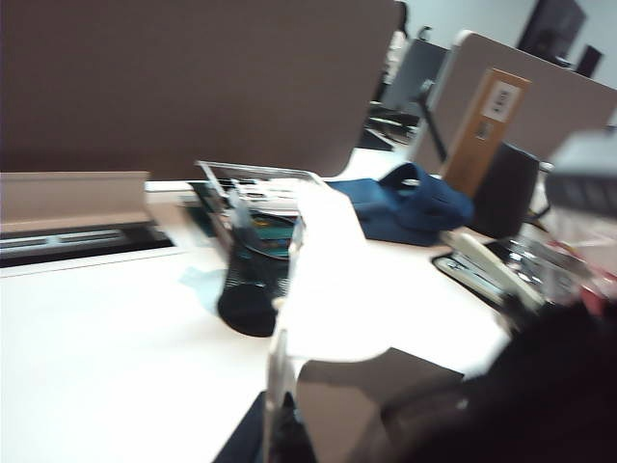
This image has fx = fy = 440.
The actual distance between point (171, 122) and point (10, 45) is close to 8 inches.
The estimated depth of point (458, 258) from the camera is 28 inches.
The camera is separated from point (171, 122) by 23 inches.
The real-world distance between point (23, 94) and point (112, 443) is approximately 15 inches.
